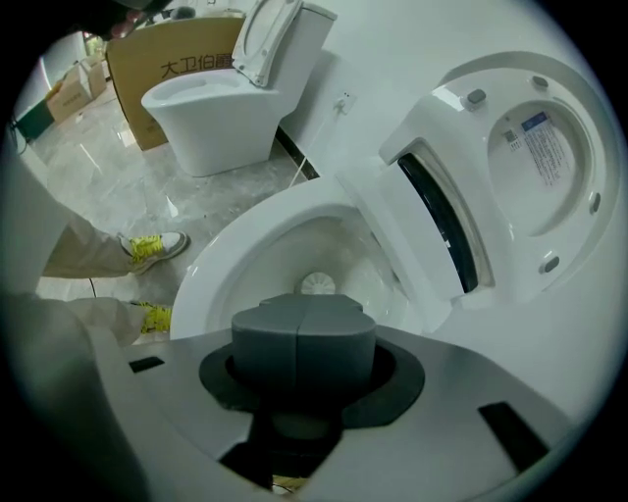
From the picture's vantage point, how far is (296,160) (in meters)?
0.791

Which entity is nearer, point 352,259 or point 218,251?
point 218,251

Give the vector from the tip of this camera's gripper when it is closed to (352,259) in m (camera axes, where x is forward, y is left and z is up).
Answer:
(0.296, -0.115, 0.022)

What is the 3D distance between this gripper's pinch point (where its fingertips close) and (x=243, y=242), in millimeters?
136

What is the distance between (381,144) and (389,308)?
0.516 meters

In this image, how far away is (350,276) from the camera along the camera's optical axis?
40.8cm

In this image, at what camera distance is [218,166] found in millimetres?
577

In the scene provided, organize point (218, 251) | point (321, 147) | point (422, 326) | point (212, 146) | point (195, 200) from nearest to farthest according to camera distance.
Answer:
point (218, 251)
point (422, 326)
point (212, 146)
point (195, 200)
point (321, 147)

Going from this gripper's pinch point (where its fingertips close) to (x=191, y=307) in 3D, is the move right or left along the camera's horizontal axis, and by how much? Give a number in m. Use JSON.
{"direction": "left", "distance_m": 0.139}

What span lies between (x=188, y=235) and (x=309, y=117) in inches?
29.77

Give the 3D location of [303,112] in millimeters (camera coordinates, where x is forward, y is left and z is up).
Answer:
(580, 48, 671)

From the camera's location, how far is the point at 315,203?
257 millimetres

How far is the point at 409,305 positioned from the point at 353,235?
0.213 m

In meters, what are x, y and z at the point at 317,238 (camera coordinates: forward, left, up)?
(0.387, -0.010, 0.025)

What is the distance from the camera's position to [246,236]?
0.639 ft

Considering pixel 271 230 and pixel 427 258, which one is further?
pixel 427 258

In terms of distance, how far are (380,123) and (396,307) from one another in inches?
22.14

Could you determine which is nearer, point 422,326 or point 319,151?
point 422,326

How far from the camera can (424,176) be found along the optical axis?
0.222 meters

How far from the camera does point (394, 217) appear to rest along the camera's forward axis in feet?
0.873

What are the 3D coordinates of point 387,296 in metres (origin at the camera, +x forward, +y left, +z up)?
(0.343, -0.185, -0.122)

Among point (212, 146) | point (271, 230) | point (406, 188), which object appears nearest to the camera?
point (271, 230)

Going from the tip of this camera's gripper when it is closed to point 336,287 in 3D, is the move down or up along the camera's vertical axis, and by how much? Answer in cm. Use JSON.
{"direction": "down", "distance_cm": 6.4}

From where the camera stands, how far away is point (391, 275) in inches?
12.90

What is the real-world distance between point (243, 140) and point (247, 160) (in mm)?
135

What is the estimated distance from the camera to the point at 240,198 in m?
0.628

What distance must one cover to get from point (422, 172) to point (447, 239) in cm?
13.4
